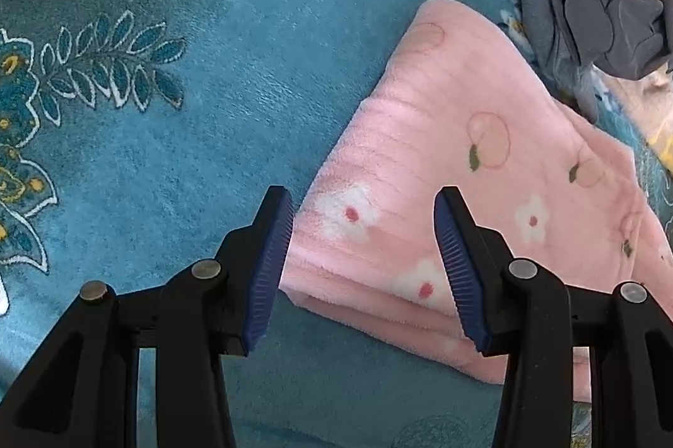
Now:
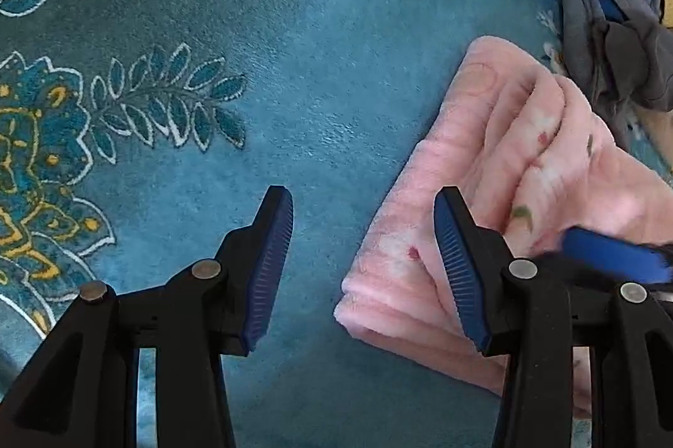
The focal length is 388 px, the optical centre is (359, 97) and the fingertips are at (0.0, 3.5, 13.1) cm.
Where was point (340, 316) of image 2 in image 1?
[281, 283]
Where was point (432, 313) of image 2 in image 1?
[374, 277]
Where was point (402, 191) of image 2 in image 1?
[342, 150]
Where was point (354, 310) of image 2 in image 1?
[291, 274]
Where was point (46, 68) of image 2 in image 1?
[2, 39]
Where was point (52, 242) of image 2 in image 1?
[1, 204]
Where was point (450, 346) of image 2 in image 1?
[401, 317]
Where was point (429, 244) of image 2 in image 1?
[369, 207]
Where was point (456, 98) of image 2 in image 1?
[402, 56]
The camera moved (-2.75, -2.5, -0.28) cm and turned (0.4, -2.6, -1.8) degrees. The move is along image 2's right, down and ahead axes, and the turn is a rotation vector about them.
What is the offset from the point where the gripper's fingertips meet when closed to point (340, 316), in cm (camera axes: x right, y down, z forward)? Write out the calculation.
In image 1: (281, 283)
Lens distortion: too large to triangulate
Estimated depth ≈ 18.6 cm
Right of the camera ≈ -1.1 cm
Down from the camera ≈ 11.8 cm
From the fingertips = (right, down, depth) − fingertips = (-1.1, 11.8, 18.6) − (0.0, 3.5, 13.1) = (-1.1, 8.3, 5.5) cm
Would the fingertips close on that exact spot? no
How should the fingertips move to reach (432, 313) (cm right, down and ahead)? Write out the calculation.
In image 1: (374, 277)
Lens distortion: too large to triangulate
Estimated depth ≈ 18.4 cm
Right of the camera ≈ 3.9 cm
Down from the camera ≈ 11.7 cm
From the fingertips = (right, down, depth) − fingertips = (3.9, 11.7, 18.4) − (0.0, 3.5, 13.1) = (3.9, 8.2, 5.3) cm
Would the fingertips close on that exact spot? no
